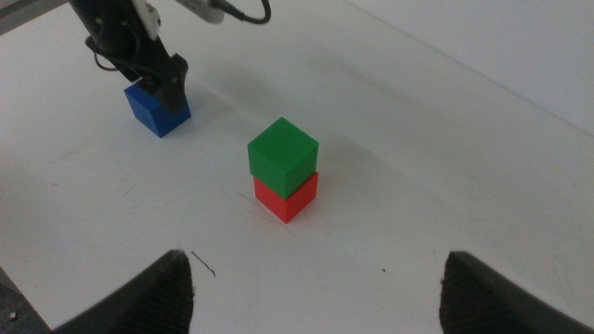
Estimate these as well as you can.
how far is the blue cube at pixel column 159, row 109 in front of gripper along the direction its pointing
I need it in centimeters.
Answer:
39.4
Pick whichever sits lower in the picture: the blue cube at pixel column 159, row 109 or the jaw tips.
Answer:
the jaw tips
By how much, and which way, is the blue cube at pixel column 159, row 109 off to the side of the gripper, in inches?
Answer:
left 6.8
